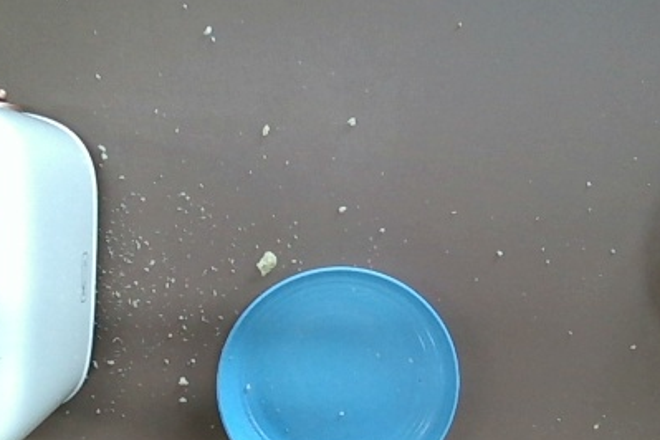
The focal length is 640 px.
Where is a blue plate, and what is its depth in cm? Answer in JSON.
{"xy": [338, 382], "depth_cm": 54.1}
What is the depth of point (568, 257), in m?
0.537
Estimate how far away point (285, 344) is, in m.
0.531
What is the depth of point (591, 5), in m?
0.501
